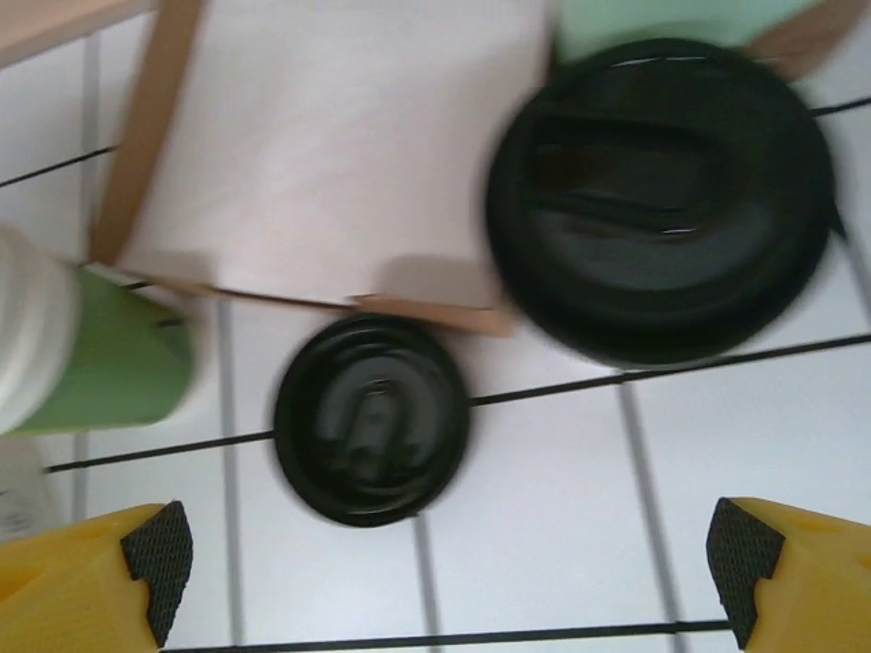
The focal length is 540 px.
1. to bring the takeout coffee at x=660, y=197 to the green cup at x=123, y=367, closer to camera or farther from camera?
farther
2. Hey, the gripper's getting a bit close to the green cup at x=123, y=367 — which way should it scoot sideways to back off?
right
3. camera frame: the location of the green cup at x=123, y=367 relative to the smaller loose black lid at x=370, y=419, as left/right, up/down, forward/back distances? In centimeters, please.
10.7 cm to the left / 2.4 cm up / 1.1 cm back
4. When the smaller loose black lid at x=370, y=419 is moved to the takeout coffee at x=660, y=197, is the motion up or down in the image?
up
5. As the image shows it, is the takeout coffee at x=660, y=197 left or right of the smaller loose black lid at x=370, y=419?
right
